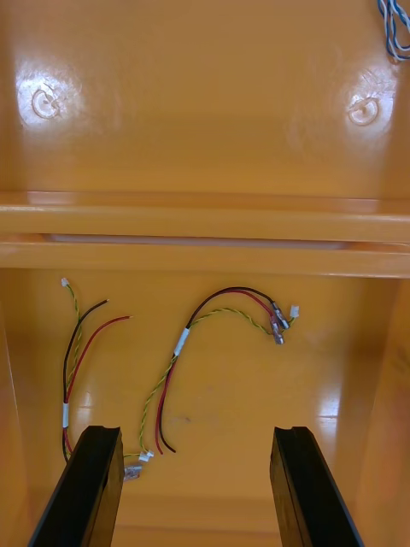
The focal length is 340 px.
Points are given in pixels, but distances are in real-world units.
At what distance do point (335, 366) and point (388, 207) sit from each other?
0.130 m

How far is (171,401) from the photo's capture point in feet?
0.913

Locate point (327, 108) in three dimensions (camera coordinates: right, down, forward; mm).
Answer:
(84, -107, 216)

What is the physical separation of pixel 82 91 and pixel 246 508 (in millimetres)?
370

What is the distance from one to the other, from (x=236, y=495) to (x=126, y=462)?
0.343 ft

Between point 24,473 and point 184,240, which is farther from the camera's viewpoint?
point 24,473

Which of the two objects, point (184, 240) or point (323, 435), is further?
point (323, 435)

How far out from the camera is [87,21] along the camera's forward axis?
0.207 meters

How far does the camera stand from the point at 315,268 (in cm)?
18.1

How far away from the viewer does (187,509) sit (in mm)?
311

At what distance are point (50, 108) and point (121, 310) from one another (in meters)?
0.147

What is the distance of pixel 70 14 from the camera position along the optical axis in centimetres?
20.6

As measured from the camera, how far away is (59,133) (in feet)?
0.738

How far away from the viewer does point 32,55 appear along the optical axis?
0.213 meters

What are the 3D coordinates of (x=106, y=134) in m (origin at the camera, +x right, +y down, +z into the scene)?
(-0.061, -0.093, 0.224)

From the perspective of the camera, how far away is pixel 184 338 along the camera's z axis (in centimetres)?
25.9

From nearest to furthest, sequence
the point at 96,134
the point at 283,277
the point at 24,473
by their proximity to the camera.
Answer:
the point at 96,134, the point at 283,277, the point at 24,473

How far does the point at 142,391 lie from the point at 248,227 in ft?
0.567

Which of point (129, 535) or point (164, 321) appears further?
point (129, 535)

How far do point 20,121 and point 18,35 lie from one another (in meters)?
0.050

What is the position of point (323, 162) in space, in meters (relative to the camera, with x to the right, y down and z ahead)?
(0.085, -0.074, 0.226)

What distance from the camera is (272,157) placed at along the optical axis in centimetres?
22.6

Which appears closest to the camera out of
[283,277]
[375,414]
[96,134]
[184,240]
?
[184,240]
